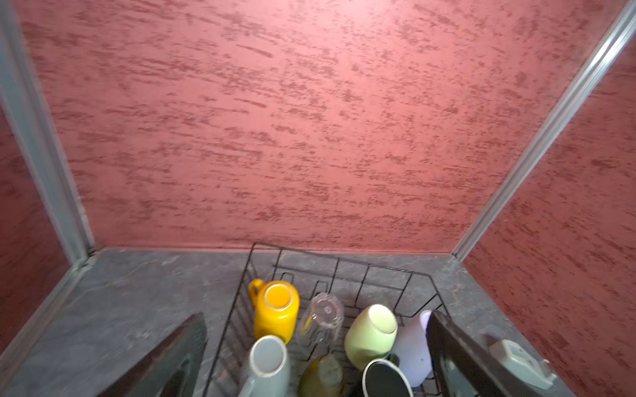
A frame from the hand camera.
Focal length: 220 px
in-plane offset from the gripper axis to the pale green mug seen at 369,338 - 0.10 metres right / 0.31 metres down
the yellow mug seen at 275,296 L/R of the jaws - Left
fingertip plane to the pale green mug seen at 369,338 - 0.19 metres
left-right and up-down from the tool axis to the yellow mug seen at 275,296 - 0.07 metres left / 0.25 metres down
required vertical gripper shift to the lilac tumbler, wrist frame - 0.34 metres down
